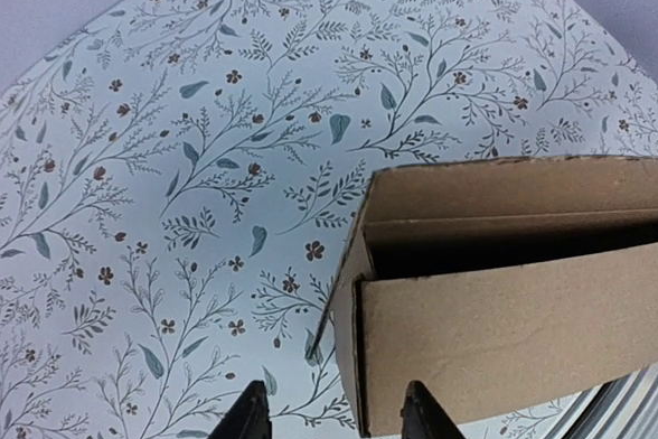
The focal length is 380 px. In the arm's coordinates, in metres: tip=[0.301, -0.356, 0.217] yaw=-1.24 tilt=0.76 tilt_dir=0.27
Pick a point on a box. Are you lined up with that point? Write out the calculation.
Box: at (511, 285)
Where the gripper would land, going straight down: (322, 350)
Gap right in the image ≈ 0.072 m
Gap up in the image ≈ 0.034 m
Image right, in the arm's axes = (cos(yaw), sin(yaw)) = (cos(-1.24), sin(-1.24)) = (0.325, -0.946)
Image up, in the arm's axes = (-sin(yaw), cos(yaw)) = (0.946, 0.325)
Move = gap right × image right + gap up × image up = 0.072 × (0.325, -0.946) + 0.034 × (0.946, 0.325) = (0.056, -0.057) m
Target = tip + move = (0.301, -0.356) + (0.056, -0.057) = (0.357, -0.413) m
Distance to move = √(0.056² + (-0.057)²) = 0.080 m
Lined up (within 0.02 m)? 0.080 ≥ 0.02, so no
